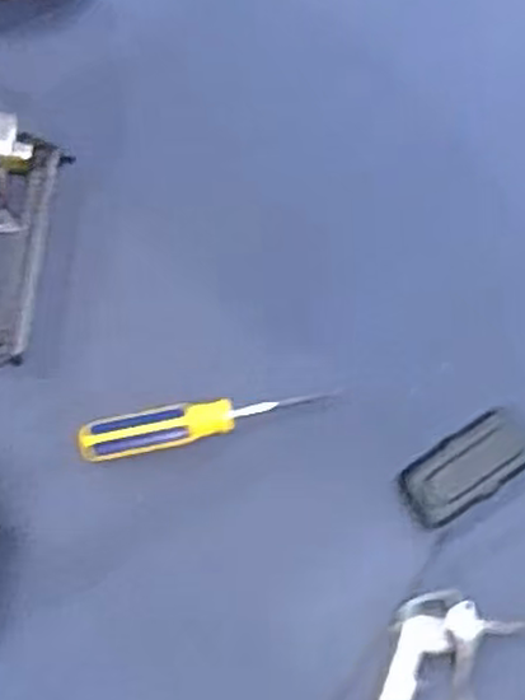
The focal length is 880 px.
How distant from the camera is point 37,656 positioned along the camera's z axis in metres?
0.639

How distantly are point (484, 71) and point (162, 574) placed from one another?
497mm

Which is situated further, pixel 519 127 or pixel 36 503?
pixel 519 127

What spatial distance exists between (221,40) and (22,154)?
19.6cm

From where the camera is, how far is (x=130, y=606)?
2.140 feet

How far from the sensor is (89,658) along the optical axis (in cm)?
64.3

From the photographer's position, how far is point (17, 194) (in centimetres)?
71.7

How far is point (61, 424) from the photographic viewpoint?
2.241 ft

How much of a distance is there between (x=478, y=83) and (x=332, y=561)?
421mm

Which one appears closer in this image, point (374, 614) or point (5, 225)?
point (374, 614)

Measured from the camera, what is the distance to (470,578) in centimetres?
65.8

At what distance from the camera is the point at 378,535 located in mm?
664

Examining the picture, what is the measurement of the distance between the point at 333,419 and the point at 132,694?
0.260m

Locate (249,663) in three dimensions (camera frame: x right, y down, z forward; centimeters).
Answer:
(-0.9, 23.5, 64.4)

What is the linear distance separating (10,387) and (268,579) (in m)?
0.253

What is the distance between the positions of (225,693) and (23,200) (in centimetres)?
42.0

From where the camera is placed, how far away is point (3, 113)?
0.705 meters

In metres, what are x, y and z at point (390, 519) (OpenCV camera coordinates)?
(0.097, 0.130, 0.669)

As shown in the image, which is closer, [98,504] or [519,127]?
[98,504]

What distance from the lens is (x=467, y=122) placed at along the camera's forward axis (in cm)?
77.6

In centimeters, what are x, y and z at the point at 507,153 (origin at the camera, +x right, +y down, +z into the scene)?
(20.6, -16.4, 77.3)
